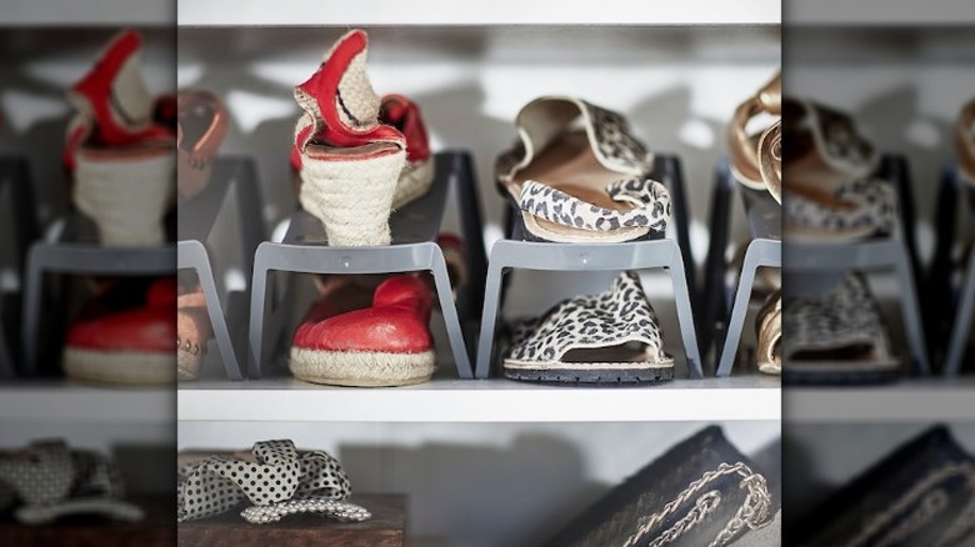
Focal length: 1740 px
The true width of the gray plastic shoe organizer at (600, 262) is 12.7 cm.
The breadth of the leopard print slide sandal at (580, 176) is about 9.4 cm.
distance from the leopard print slide sandal at (580, 176) to the gray plastic shoe organizer at (600, 262) is roughly 7.9 cm
